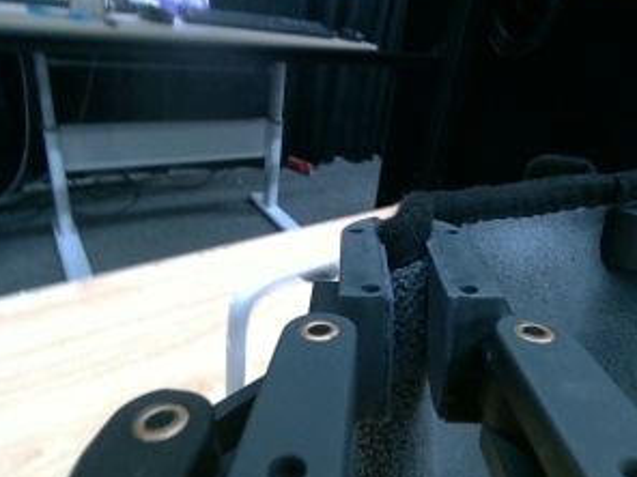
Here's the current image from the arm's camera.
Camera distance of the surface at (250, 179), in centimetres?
That's 220.8 cm.
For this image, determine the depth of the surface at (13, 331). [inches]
15.5 in or so.
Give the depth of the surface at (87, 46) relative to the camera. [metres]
Approximately 0.923 m.
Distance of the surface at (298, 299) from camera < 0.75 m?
Yes.
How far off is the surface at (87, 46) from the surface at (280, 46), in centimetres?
Roughly 41.4 cm in a straight line.
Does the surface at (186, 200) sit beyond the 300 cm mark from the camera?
No.
